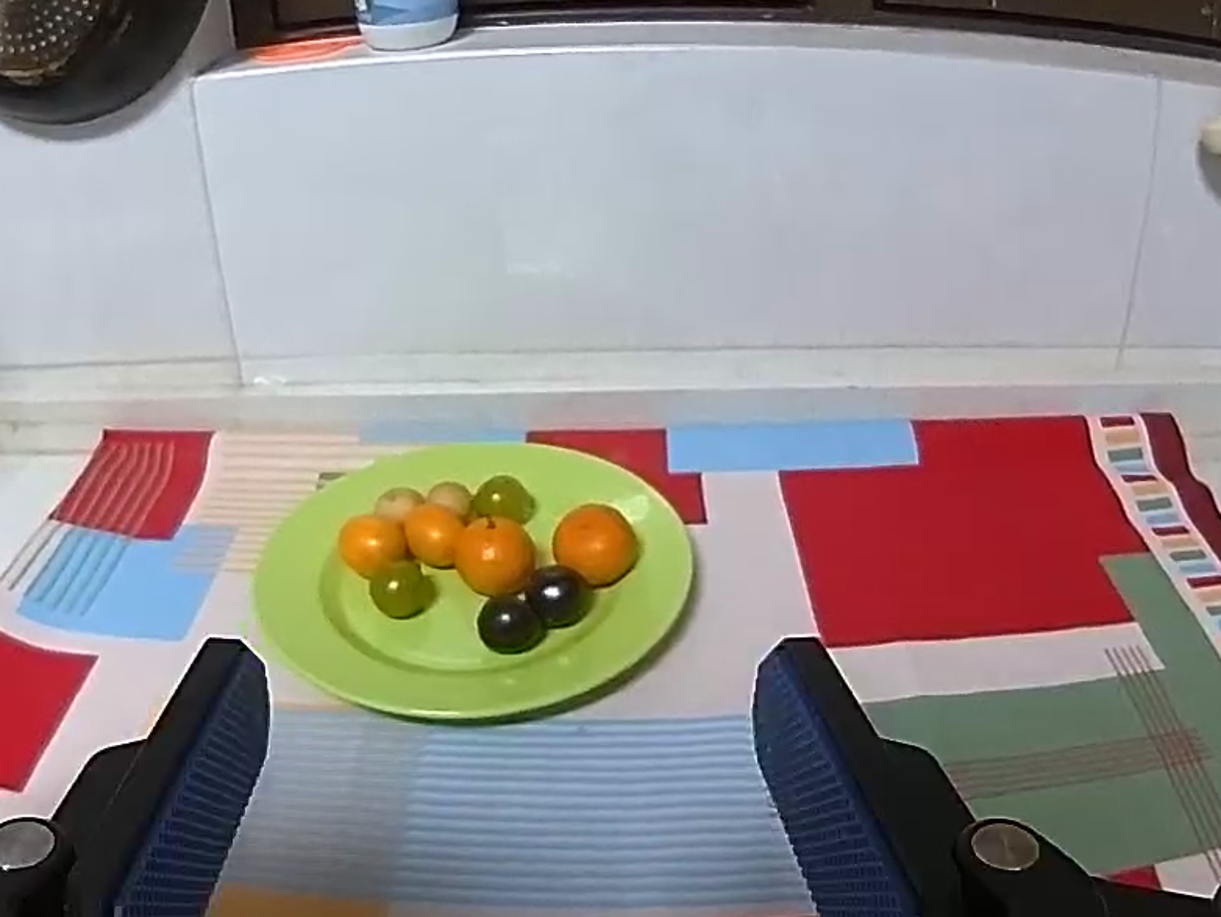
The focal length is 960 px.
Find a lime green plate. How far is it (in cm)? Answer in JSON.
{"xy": [623, 650], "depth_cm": 41.7}
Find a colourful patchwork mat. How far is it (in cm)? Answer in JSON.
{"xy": [967, 541], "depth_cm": 48.7}
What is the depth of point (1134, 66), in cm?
48.0
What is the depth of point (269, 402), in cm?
60.8
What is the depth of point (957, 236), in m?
0.53
